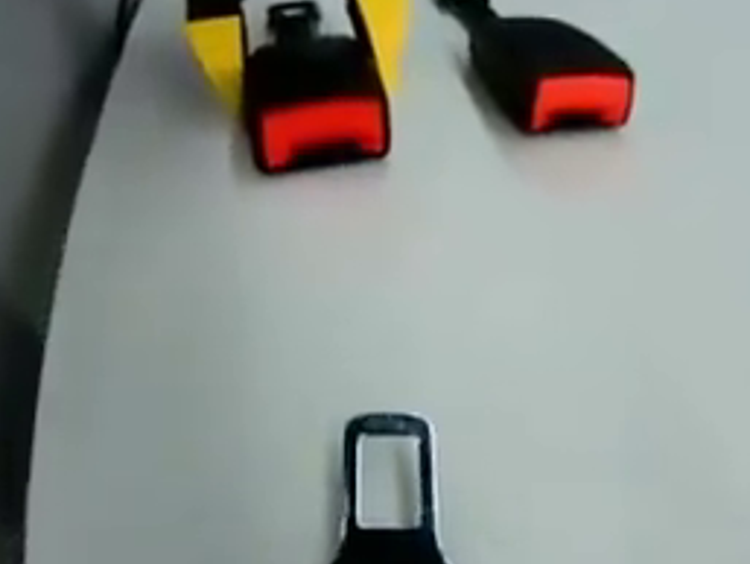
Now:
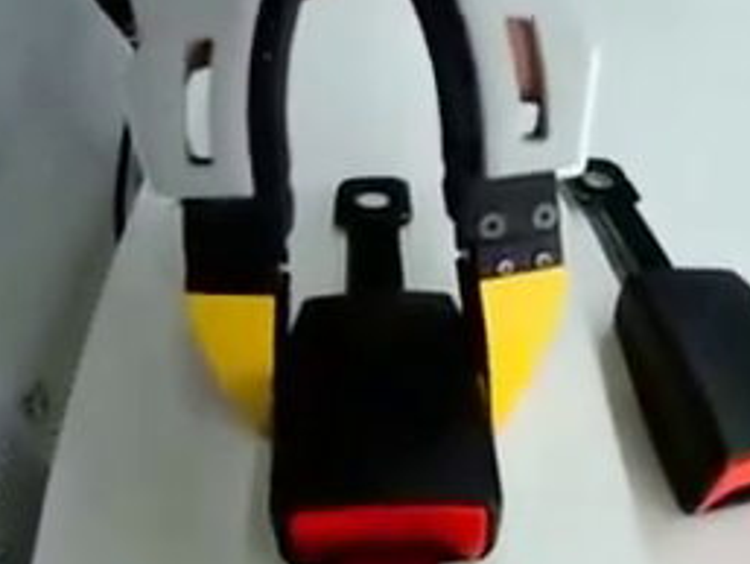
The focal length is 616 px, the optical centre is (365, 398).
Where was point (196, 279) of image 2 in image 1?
[194, 16]
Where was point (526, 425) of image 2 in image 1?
[409, 102]
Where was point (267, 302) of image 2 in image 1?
[235, 23]
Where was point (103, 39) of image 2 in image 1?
out of view
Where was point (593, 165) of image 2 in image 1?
out of view
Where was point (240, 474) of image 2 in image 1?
[218, 142]
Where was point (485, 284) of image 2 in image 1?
out of view
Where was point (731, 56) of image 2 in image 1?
out of view
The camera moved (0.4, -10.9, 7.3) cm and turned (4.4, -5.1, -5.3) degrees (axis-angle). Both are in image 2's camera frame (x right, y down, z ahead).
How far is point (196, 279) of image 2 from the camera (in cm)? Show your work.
Same point in image 1: (194, 16)
Lens distortion: too large to triangulate
Depth ≈ 13.5 cm
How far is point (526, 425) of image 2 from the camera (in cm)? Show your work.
Same point in image 1: (409, 102)
Lens distortion: too large to triangulate
Depth ≈ 16.8 cm
